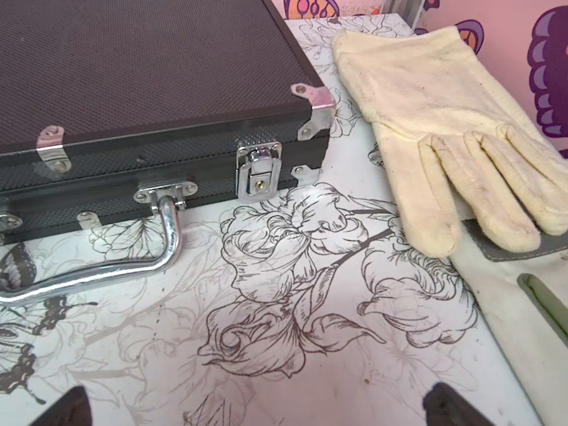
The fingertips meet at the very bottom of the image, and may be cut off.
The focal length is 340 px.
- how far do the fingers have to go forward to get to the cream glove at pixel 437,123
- 18.6 centimetres.
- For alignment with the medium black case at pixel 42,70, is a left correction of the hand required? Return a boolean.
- True
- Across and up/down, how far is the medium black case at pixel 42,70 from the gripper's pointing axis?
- Left: 12.9 centimetres, up: 6.7 centimetres.
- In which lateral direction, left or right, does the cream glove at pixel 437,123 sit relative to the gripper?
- Right.
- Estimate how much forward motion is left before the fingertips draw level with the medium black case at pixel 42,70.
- 15.2 centimetres.
